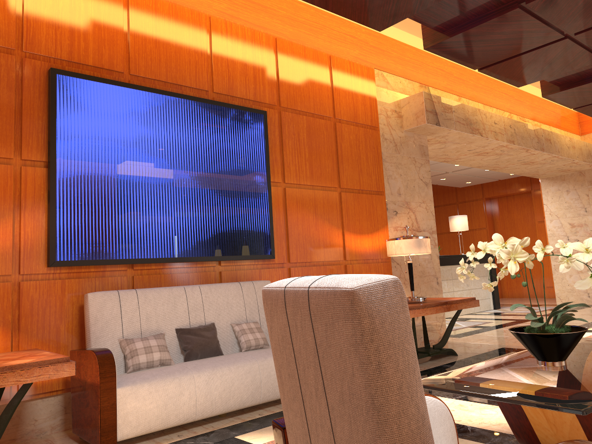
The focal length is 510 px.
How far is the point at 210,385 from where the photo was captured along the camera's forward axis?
11.3 feet

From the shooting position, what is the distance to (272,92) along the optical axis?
5.21 m

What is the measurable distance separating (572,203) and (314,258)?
7.99 m

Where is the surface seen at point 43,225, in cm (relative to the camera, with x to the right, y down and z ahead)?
(-178, 17, 361)

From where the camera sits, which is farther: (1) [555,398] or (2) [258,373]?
(2) [258,373]

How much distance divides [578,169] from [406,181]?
5.94 m

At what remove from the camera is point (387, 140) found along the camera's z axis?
6.42 metres

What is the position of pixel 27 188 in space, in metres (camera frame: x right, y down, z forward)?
(-1.88, -0.09, 3.58)

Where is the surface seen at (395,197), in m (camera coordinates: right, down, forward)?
(1.24, -0.05, 6.36)

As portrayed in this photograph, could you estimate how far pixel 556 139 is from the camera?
9.03 meters

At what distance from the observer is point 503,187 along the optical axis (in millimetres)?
13403

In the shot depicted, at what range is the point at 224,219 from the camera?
4546mm

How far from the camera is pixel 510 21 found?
499 cm

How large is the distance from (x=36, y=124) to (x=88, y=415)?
2.03 meters

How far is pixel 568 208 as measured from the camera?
1092 centimetres

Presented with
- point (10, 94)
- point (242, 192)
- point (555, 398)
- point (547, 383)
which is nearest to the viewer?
point (555, 398)

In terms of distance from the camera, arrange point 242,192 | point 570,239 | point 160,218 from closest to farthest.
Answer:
point 160,218
point 242,192
point 570,239

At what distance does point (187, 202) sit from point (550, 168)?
8372mm

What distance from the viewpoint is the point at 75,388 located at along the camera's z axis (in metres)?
3.31

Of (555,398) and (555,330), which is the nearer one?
(555,398)

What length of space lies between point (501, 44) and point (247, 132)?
2.95m

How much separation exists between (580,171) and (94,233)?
10.3m

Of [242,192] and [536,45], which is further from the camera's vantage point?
[536,45]
